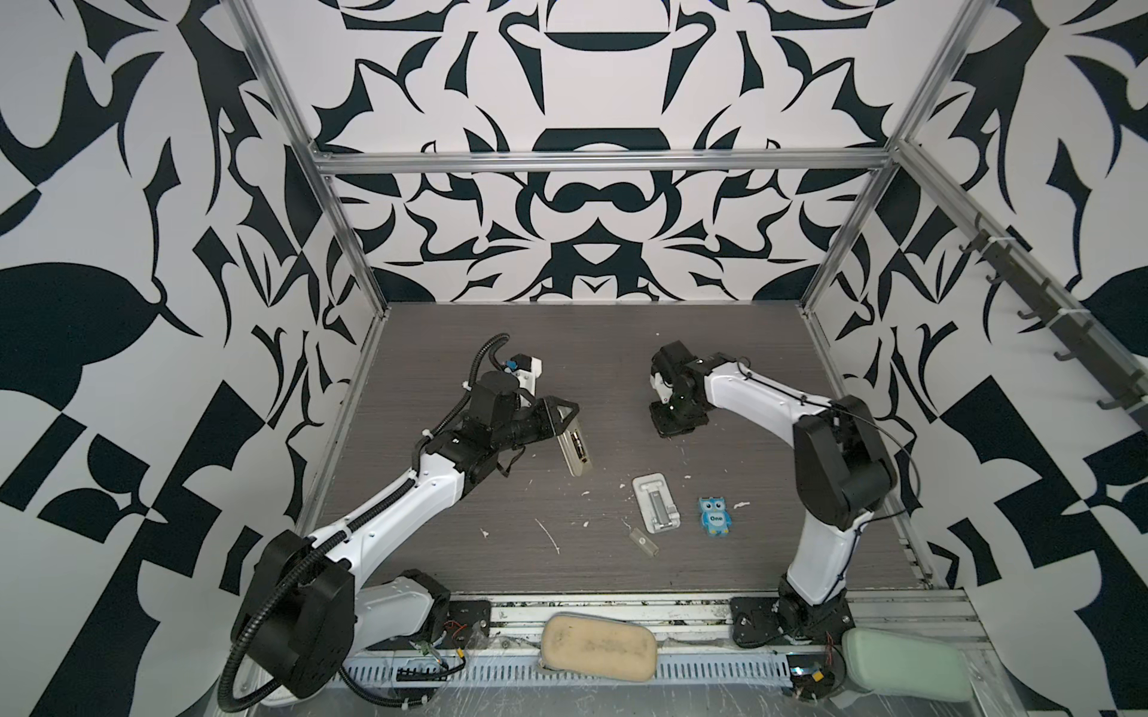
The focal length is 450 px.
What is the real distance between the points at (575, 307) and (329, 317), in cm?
60.3
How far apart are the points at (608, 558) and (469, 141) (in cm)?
86.5
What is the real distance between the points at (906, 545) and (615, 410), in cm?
61.1
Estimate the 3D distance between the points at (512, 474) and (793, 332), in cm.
88.3
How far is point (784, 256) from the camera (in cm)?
117.5
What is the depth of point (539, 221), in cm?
108.8
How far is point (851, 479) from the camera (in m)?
0.511
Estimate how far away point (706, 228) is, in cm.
110.8
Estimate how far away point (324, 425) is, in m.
1.020
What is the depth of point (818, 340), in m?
1.212
